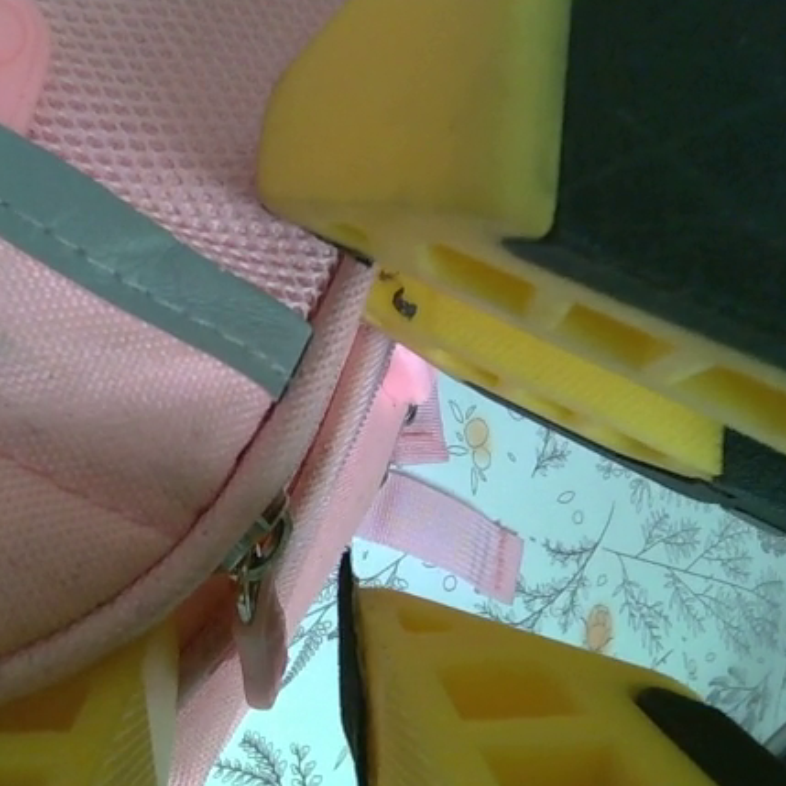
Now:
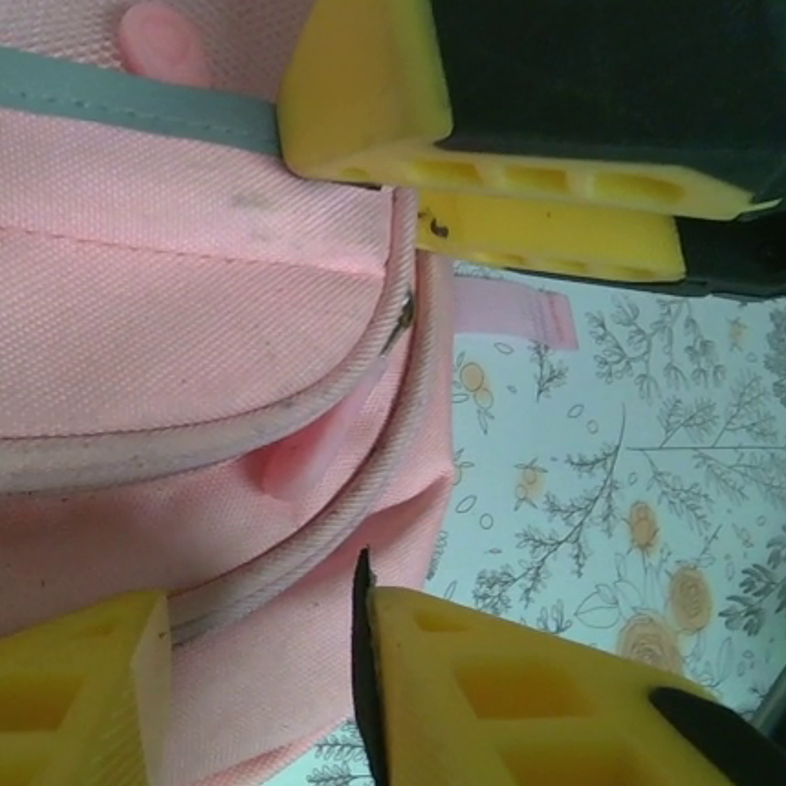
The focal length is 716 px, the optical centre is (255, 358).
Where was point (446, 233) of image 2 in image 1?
moved
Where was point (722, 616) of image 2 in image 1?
hidden
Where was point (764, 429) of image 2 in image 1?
[738, 567]
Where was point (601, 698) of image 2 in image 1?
on the gripper
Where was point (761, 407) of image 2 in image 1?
[741, 544]
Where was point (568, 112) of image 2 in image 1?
moved
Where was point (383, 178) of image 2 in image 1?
moved
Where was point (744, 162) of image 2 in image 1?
out of view
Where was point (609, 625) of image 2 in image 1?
hidden
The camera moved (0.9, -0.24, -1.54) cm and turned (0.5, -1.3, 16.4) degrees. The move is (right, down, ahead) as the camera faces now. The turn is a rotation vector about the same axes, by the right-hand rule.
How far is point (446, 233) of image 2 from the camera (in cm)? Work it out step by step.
Same point in image 1: it moved, so can't triangulate
Estimated depth ≈ 13.9 cm
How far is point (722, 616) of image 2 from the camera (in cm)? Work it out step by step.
Same point in image 1: hidden, so can't triangulate
Estimated depth ≈ 31.7 cm
